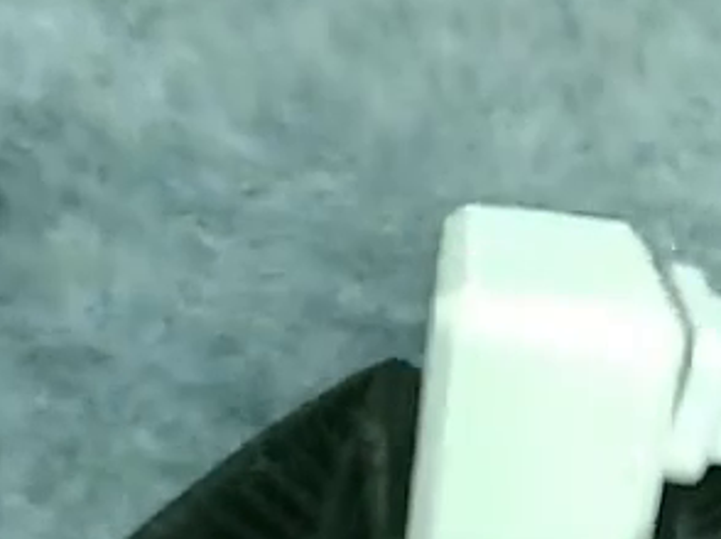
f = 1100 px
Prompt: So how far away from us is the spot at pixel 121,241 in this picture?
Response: About 11.7 cm.

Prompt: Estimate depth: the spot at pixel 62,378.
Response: About 12.3 cm.

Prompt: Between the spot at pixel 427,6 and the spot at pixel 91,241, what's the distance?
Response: About 4.2 cm.

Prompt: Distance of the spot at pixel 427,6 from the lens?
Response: About 10.6 cm.

